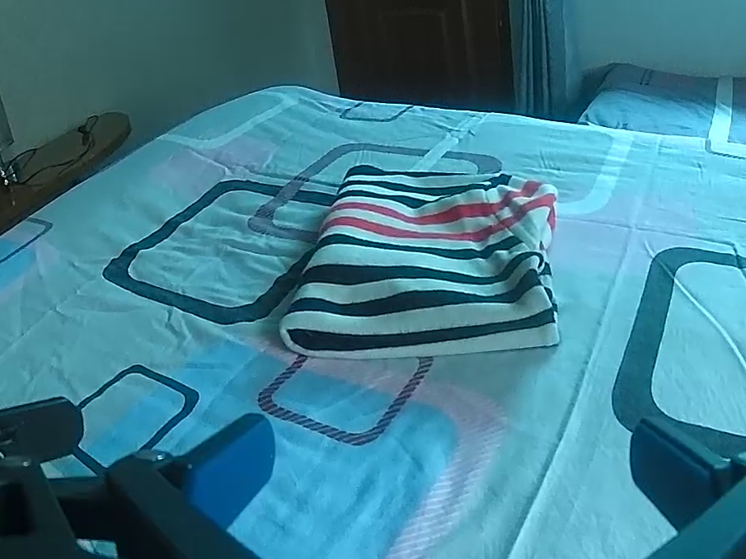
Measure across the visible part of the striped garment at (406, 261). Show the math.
Actual size: about 20.5 cm
Edges: (307, 261), (546, 261)
Size in the image = 546 - 307 = 239 px
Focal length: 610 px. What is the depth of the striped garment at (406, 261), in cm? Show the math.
Depth = focal length * actual size / size in the image = 610 * 20.5 / 239 = 52.3 cm
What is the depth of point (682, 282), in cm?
54.9
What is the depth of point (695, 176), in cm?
71.8
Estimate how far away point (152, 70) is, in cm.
173.0
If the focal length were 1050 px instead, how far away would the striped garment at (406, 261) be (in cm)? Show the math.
Depth = focal length * actual size / size in the image = 1050 * 20.5 / 239 = 90.1 cm
